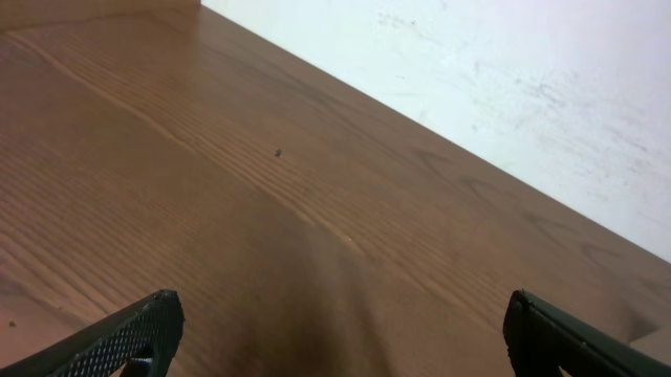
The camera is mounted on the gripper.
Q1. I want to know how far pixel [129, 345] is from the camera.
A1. Close to 7.5 cm.

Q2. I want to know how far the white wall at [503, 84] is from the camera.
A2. Close to 54.4 cm.

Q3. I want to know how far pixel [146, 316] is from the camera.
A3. Close to 8.0 cm.

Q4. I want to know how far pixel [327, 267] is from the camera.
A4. Close to 33.5 cm.

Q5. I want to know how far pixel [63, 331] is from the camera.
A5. Close to 22.6 cm.

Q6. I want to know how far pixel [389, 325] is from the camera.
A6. Close to 31.3 cm.

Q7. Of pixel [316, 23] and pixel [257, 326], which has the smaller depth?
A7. Closer: pixel [257, 326]

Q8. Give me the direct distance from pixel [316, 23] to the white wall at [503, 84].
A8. I get 34.0 cm.

